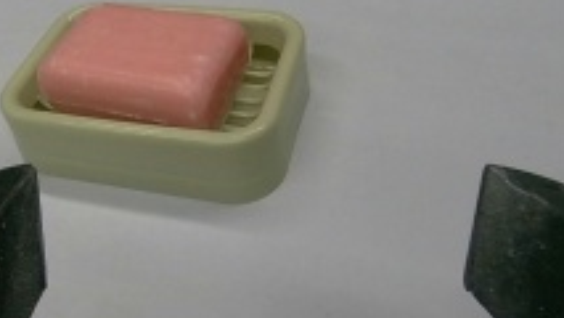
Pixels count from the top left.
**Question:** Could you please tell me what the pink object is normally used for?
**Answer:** It is a bar of soap, normally used for washing hands or the body.

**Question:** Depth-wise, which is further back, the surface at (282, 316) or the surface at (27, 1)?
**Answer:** surface at (27, 1)

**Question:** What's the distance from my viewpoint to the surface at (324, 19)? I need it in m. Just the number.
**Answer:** 0.308

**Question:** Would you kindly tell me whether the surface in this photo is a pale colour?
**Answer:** Yes, it is pale.

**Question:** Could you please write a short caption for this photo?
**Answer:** A pink bar of soap rests in a ridged cream dish, with dark gripper fingers in the foreground.

